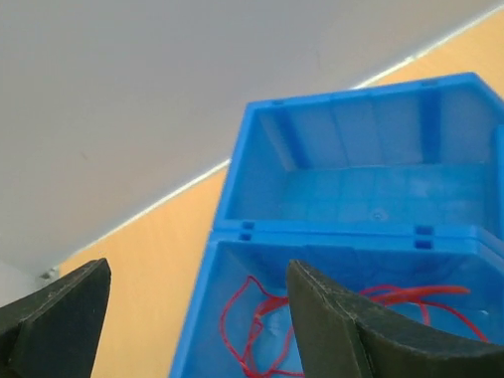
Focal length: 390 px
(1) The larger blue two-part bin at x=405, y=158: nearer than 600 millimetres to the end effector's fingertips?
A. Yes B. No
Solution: A
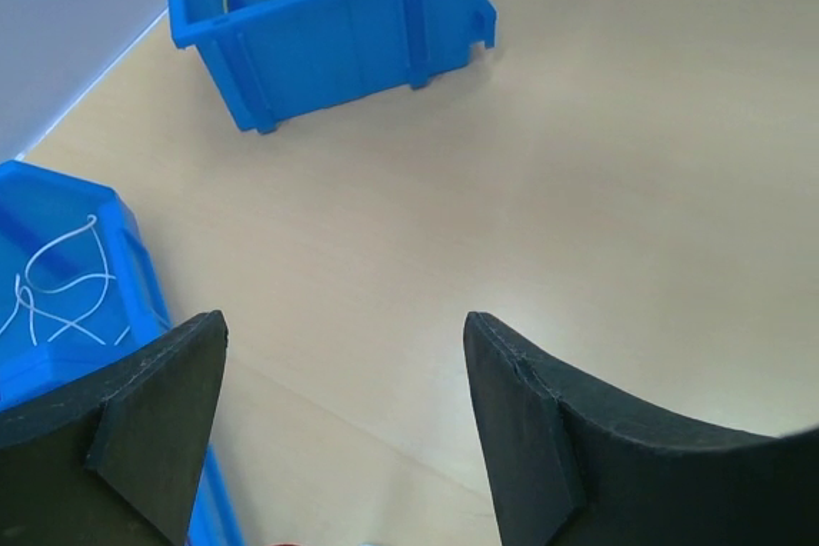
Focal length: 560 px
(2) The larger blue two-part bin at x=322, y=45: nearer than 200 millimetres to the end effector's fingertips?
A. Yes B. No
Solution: B
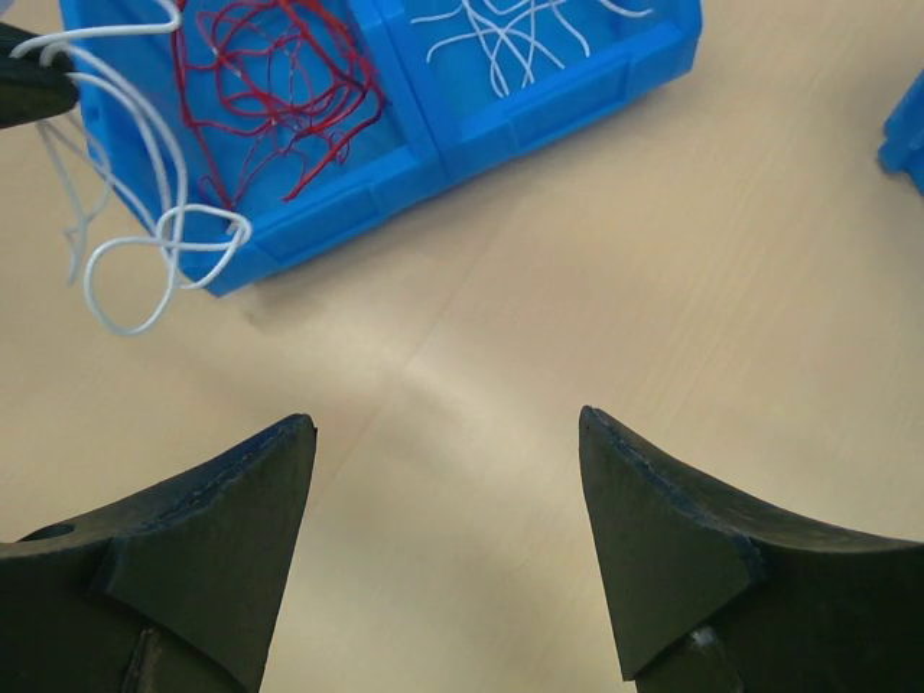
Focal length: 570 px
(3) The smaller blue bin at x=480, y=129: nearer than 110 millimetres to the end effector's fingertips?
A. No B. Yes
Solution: A
